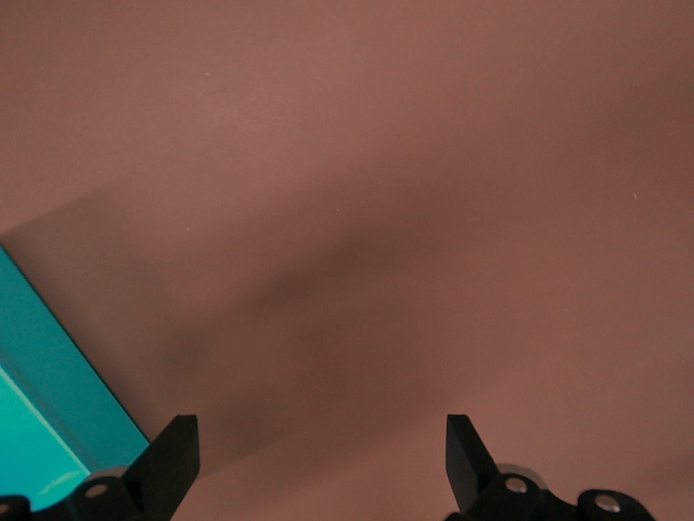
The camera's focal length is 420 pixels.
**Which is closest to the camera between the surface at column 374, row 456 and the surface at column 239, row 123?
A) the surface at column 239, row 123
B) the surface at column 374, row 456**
A)

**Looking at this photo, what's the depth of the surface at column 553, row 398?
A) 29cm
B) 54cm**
B)

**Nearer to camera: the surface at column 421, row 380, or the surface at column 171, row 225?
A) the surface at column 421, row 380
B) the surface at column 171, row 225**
B)

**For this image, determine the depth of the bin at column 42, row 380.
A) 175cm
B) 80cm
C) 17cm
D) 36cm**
D)

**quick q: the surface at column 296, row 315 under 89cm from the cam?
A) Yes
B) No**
A)

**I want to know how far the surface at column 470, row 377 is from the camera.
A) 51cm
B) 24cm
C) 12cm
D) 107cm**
A)

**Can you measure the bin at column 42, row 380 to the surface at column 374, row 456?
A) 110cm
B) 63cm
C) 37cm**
C)

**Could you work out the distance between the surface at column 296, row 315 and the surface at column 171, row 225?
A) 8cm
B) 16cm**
B)

